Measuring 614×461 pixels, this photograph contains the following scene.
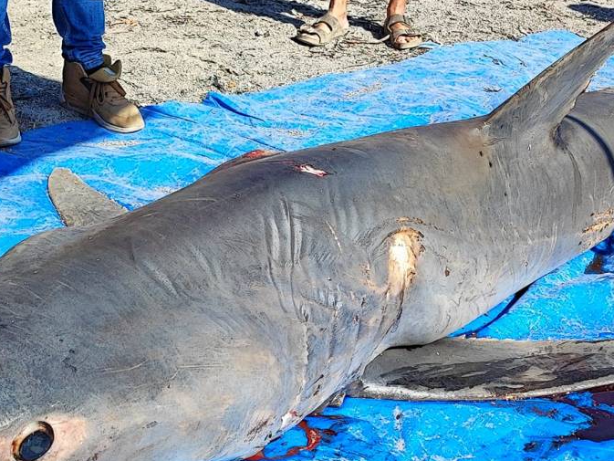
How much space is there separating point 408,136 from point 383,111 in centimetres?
181

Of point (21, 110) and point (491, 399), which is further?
point (21, 110)

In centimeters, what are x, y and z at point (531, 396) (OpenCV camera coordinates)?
(67, 50, 303)

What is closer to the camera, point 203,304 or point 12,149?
point 203,304

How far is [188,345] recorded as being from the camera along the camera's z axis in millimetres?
2373

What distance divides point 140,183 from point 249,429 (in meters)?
1.92

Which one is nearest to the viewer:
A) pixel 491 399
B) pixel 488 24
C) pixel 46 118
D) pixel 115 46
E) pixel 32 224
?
pixel 491 399

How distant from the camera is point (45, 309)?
2204mm

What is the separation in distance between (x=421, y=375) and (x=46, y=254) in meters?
1.16

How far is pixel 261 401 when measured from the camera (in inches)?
99.6

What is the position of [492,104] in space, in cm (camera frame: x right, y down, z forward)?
(95, -64, 530)

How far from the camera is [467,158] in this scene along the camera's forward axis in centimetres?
335

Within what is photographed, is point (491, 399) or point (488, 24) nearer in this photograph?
point (491, 399)

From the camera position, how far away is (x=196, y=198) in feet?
9.11

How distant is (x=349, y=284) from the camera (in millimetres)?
2815

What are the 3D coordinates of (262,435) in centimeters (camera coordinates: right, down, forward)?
(-12, 53, 260)

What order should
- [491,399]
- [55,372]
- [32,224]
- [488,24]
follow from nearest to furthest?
[55,372] < [491,399] < [32,224] < [488,24]

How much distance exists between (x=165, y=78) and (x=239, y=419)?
3401 millimetres

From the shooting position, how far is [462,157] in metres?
3.34

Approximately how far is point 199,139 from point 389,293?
6.56 feet

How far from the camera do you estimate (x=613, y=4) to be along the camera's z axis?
307 inches

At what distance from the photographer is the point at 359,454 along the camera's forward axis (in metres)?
2.81

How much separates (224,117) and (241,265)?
241cm
